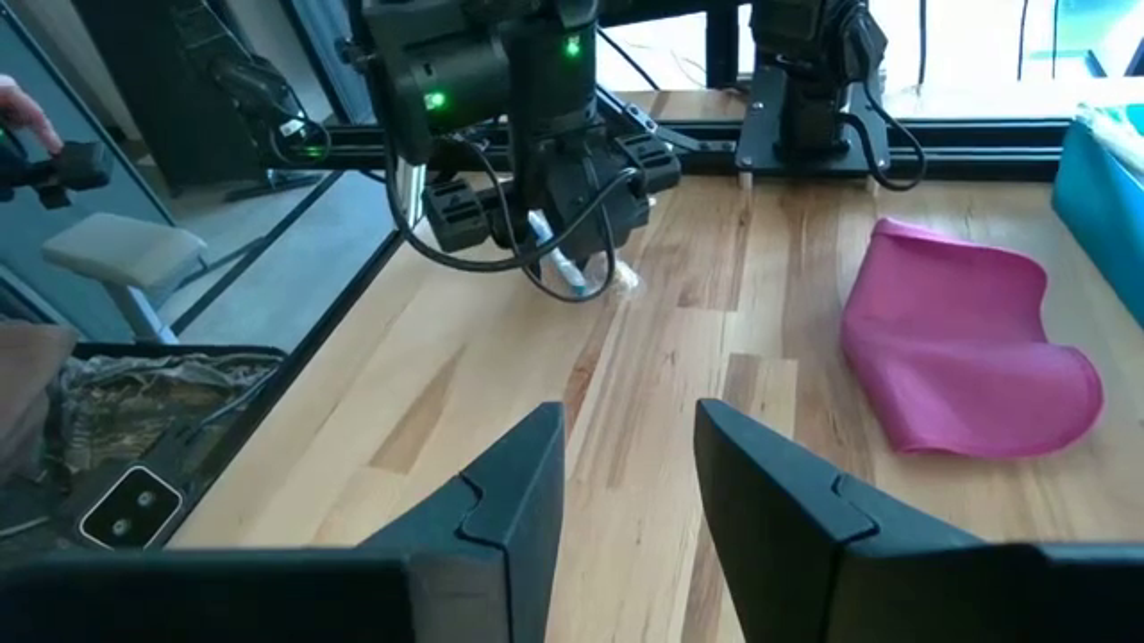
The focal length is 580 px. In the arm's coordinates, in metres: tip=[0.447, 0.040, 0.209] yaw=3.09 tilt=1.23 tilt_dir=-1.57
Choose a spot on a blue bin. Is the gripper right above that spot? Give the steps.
Blue bin: at (1098, 193)
Spot straight below the gripper: below the picture
Offset right in the picture: about 0.316 m
Offset up in the picture: about 0.280 m
Picture right, in the arm's axes = (cos(yaw), sin(yaw)) = (cos(3.09), sin(3.09)) = (-0.999, 0.052)
Picture up, in the arm's axes = (-sin(yaw), cos(yaw)) = (-0.052, -0.999)
Move = offset right * picture right + offset up * picture up = 0.316 * (-0.999, 0.052) + 0.280 * (-0.052, -0.999) = (-0.330, -0.263) m
Target = tip + move = (0.447, 0.040) + (-0.330, -0.263) = (0.117, -0.223) m
Distance to move = sqrt((-0.330)^2 + (-0.263)^2) = 0.422 m
Lined up (within 0.02 m)? 0.422 >= 0.02, so no
